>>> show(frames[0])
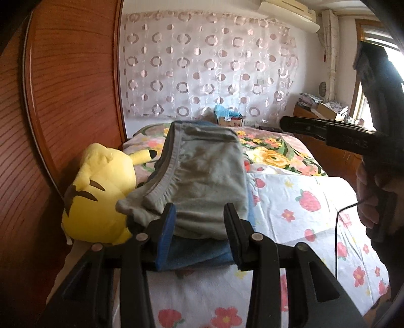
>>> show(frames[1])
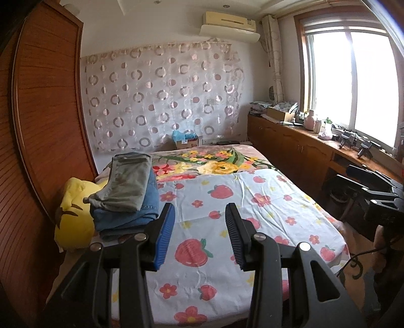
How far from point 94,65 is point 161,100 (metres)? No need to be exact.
1.13
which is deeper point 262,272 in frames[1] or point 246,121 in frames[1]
point 246,121 in frames[1]
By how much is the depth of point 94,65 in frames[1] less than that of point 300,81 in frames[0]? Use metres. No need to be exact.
0.22
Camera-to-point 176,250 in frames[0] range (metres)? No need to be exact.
0.15
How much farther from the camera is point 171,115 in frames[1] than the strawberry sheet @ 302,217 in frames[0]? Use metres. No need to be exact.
1.74
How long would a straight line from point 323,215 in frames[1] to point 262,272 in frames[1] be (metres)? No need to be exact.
0.49
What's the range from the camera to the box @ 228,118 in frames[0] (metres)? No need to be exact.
1.75
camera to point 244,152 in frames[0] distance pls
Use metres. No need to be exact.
1.04
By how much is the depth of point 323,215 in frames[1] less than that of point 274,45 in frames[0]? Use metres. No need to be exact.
0.95
